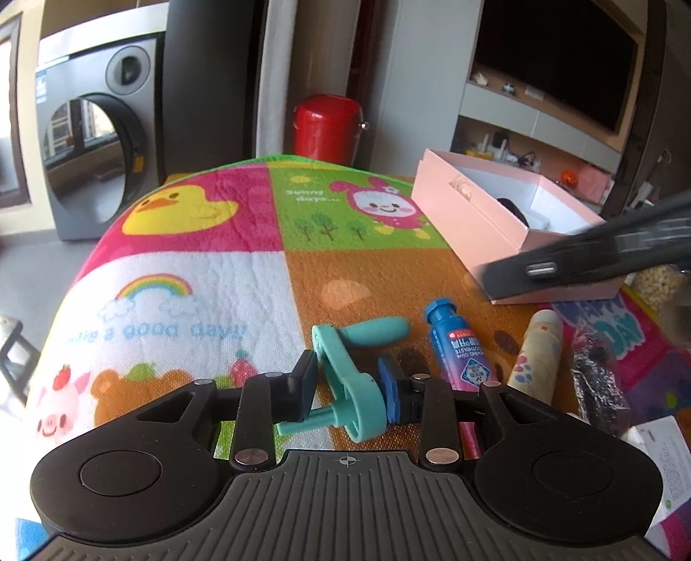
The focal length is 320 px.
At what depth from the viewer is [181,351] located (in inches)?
6.01

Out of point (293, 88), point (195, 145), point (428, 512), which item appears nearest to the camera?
point (428, 512)

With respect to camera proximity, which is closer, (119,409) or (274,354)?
(119,409)

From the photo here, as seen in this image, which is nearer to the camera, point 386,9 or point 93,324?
point 93,324

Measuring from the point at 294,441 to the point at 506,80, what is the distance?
6.947ft

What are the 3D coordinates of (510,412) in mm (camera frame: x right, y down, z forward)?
(47, 37, 78)

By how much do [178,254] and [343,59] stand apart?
136.0 cm

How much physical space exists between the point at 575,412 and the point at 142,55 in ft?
4.33

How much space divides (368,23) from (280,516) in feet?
6.42

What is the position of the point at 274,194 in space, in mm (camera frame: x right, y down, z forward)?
(-76, -95, 328)

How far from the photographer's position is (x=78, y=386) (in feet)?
0.39

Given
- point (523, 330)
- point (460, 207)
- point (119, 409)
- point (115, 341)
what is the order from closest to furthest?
point (119, 409)
point (115, 341)
point (523, 330)
point (460, 207)

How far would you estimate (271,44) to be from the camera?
2.716 ft

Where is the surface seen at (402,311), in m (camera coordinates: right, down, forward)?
(0.037, 0.019, 0.213)

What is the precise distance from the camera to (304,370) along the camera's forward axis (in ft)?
0.38

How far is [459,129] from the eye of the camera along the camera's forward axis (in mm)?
1780

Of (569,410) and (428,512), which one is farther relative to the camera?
(569,410)

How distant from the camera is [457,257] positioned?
0.28 m

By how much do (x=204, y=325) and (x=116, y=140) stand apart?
3.398ft

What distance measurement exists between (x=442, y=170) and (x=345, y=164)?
3.082 ft

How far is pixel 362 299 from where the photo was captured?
0.22 metres

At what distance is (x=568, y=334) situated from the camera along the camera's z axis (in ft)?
0.71

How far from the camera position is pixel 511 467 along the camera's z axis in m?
0.05
